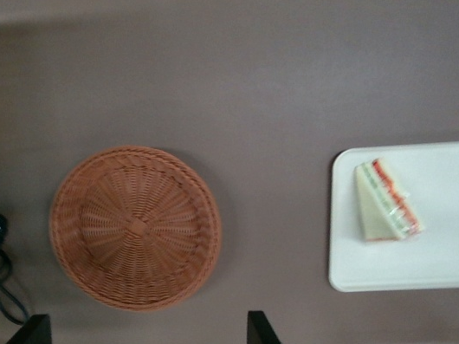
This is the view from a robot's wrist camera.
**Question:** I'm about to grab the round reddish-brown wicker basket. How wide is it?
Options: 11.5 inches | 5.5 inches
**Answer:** 11.5 inches

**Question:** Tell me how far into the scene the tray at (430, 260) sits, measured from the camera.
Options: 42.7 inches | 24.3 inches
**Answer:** 24.3 inches

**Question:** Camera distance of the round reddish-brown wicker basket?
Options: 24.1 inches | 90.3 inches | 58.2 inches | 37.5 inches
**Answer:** 24.1 inches

